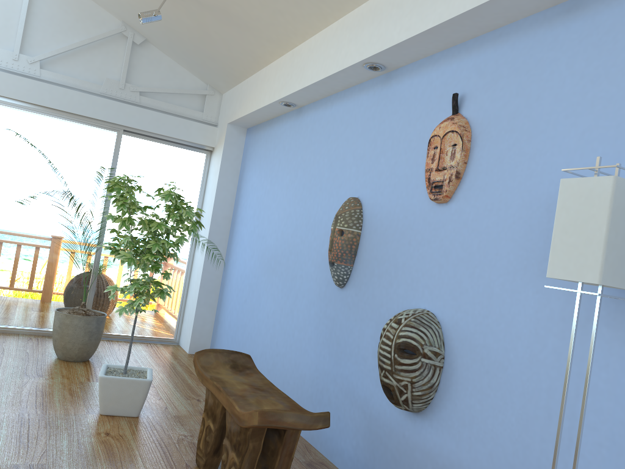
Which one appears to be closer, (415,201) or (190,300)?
(415,201)

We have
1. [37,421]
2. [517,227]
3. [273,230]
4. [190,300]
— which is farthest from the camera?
[190,300]

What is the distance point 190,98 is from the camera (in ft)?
17.6

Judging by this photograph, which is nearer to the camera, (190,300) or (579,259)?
(579,259)

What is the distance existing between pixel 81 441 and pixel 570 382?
89.2 inches

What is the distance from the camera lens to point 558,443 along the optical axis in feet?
5.06

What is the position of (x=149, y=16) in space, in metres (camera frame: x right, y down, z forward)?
(-1.19, -1.59, 3.94)

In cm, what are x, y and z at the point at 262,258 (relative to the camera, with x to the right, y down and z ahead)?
(-40, 19, 433)

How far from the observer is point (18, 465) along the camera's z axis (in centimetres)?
234

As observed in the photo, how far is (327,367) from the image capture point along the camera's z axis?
124 inches

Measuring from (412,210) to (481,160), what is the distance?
477 mm

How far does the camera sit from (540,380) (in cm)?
187

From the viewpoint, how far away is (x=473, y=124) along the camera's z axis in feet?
7.84

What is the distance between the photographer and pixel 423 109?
2737mm

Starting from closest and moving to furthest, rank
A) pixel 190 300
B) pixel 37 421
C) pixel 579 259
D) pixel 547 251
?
pixel 579 259
pixel 547 251
pixel 37 421
pixel 190 300

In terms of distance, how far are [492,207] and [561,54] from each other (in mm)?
623

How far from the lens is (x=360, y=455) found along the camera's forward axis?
2.73 meters

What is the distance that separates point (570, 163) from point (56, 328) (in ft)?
12.2

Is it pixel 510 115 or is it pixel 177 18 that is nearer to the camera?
pixel 510 115

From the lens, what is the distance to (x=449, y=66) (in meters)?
2.60

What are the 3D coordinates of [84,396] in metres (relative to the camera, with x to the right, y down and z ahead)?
(-1.42, 1.01, 3.38)

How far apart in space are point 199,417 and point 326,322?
99 cm

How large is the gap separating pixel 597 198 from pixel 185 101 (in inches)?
178
